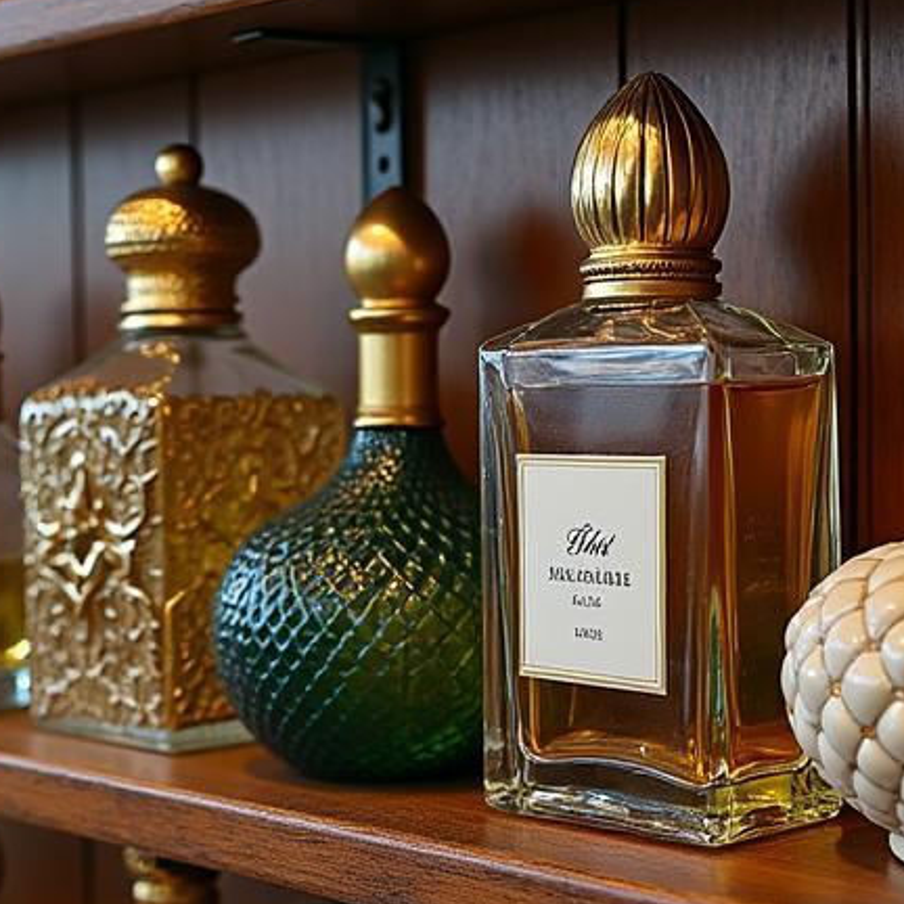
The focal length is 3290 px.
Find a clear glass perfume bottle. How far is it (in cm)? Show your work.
Pixel: (653, 511)
Opposite edges: (653, 80), (653, 833)
Span in pixels = 833 - 80 = 753 px
Real span: about 16.0 cm
Depth = focal length * real span / span in pixels = 3290 * 16.0 / 753 = 69.9 cm
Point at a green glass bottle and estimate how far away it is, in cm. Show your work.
Pixel: (369, 555)
Opposite edges: (344, 777), (411, 199)
Span in pixels = sqrt((411 - 344)^2 + (777 - 199)^2) = 582 px
Real span: about 13.4 cm
Depth = focal length * real span / span in pixels = 3290 * 13.4 / 582 = 75.7 cm
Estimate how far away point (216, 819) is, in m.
0.753
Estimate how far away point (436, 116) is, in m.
0.853
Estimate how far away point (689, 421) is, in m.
0.684
